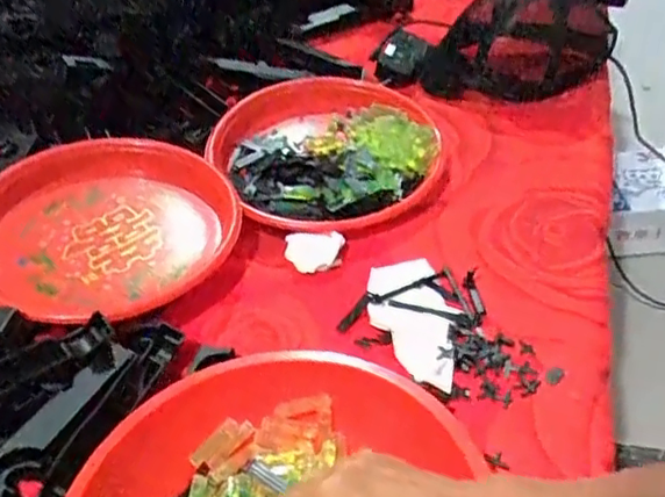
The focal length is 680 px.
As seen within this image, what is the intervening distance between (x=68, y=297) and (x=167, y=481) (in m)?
0.23

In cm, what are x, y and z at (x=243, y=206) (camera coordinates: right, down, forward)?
(-9.1, -4.3, 69.9)

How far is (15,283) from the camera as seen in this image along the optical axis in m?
0.61

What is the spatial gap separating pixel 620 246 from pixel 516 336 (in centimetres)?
88.2

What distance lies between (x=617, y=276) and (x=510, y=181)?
29.85 inches

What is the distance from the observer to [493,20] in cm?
86.7

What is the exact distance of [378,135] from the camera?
0.78 m

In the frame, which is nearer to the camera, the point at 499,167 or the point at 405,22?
the point at 499,167

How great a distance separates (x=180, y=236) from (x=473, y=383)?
1.059 feet

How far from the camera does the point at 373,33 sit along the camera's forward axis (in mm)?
1021

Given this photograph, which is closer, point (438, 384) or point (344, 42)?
point (438, 384)

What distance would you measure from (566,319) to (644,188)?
0.91 meters

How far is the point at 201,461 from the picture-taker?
0.47 meters

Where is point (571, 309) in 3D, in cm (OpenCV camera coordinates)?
(20.9, 5.3, 59.6)

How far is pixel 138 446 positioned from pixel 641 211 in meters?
1.15

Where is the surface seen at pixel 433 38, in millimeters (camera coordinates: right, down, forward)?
(139, -290, 944)

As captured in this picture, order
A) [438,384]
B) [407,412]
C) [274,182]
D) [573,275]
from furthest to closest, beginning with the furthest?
[274,182] → [573,275] → [438,384] → [407,412]

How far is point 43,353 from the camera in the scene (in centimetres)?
52.3

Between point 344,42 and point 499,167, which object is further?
point 344,42

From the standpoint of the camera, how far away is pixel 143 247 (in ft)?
2.19

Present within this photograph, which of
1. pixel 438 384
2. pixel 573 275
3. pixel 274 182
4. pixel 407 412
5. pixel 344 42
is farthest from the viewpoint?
pixel 344 42

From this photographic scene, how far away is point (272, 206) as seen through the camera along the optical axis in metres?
0.71

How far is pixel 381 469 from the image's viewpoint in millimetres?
328
